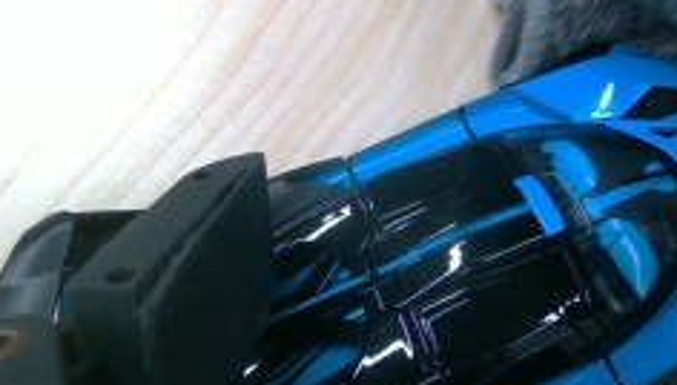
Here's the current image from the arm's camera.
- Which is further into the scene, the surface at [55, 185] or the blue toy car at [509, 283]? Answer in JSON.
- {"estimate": "surface at [55, 185]"}
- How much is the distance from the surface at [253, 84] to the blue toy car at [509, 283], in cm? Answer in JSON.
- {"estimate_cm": 10.0}
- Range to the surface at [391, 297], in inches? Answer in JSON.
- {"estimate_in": 3.5}
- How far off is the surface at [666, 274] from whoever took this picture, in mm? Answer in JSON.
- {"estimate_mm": 88}
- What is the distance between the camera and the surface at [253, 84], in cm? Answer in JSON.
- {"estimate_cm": 16.6}
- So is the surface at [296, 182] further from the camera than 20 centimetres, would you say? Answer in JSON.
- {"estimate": false}
